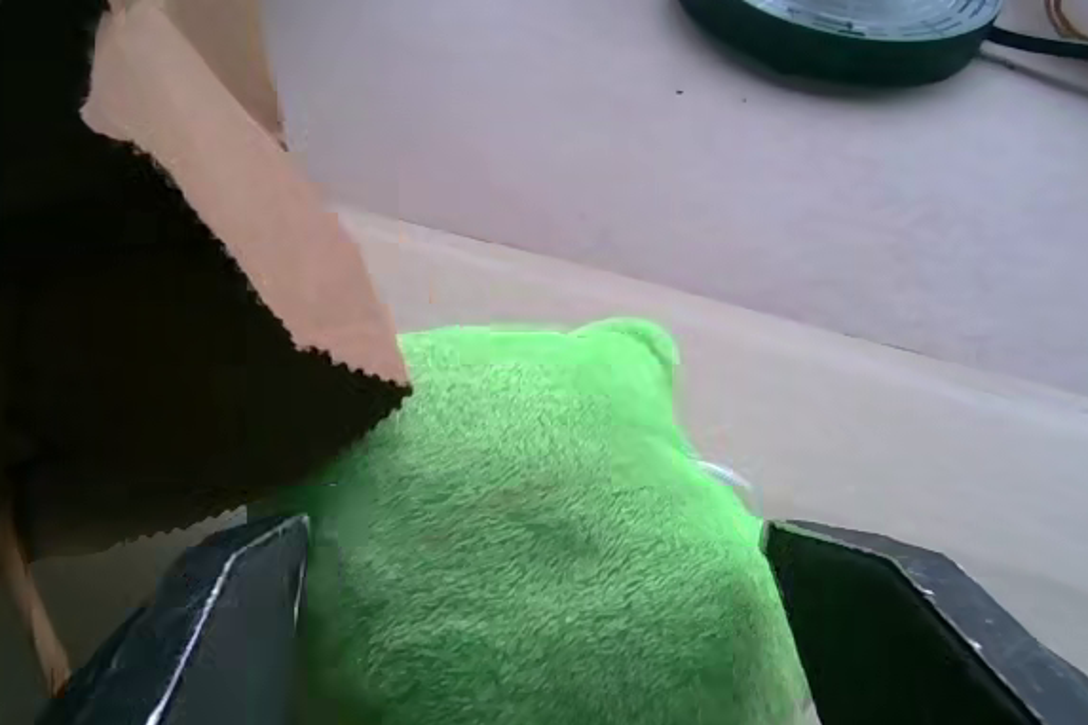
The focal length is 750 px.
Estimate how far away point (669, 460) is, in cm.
11.6
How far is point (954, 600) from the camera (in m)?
0.070
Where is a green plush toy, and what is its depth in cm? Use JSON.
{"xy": [551, 669], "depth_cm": 9.3}
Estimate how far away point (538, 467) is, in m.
0.108
